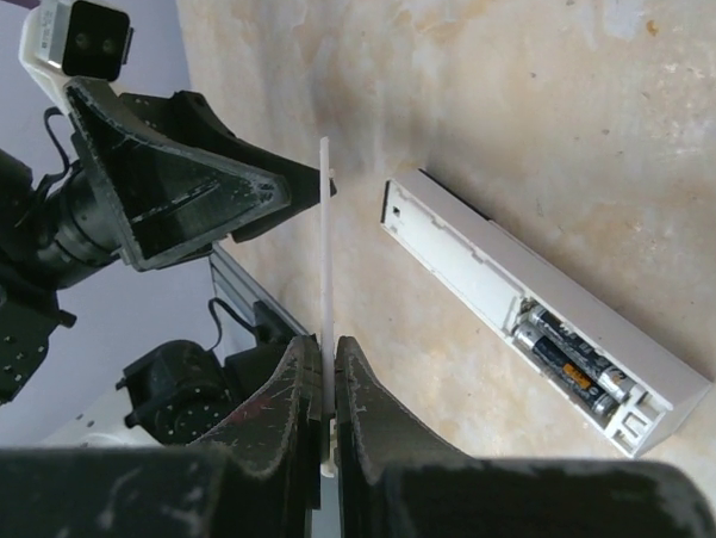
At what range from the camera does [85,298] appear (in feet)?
2.244

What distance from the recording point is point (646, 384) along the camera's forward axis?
0.159 m

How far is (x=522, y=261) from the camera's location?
0.203 m

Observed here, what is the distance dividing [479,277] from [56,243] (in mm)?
252

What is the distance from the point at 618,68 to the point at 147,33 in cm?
60.9

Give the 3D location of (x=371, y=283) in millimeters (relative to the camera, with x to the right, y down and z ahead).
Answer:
(8, 10, 343)

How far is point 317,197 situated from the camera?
0.296 metres

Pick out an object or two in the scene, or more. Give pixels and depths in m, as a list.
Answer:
- batteries [567, 362]: 0.185 m

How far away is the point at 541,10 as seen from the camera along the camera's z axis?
18.1cm

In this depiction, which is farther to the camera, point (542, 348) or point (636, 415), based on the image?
point (542, 348)

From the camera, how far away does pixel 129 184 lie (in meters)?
0.257

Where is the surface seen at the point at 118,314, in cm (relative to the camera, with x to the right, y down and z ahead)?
(-33.8, 6.4, 71.4)

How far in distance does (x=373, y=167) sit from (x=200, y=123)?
0.357ft

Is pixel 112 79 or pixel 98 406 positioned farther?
pixel 98 406

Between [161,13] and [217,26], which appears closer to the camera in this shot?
[217,26]

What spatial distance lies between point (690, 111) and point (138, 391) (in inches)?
16.60

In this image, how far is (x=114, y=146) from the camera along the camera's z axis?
25.5 centimetres

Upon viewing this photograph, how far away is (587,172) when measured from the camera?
18.2cm
